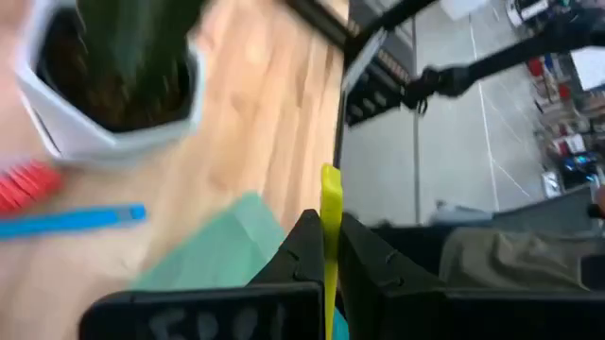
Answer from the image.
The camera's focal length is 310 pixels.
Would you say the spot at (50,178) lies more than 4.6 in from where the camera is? yes
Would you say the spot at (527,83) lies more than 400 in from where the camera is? no
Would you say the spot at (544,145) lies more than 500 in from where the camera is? no
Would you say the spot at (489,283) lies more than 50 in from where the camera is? no
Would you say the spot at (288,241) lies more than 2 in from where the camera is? yes
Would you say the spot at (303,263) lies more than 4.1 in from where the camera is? no
